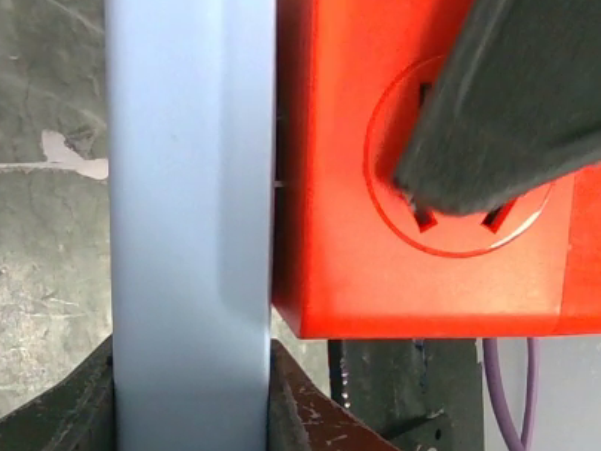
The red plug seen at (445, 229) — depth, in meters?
Depth: 0.101 meters.

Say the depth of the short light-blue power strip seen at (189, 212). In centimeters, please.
Somewhere near 10.0 centimeters.

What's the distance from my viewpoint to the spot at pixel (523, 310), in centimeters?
The depth is 10.6 centimeters.

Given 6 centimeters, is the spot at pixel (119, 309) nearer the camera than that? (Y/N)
N

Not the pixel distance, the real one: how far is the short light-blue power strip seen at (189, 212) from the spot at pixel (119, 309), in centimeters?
It's about 2.0 centimeters.

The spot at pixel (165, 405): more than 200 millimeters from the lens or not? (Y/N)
N

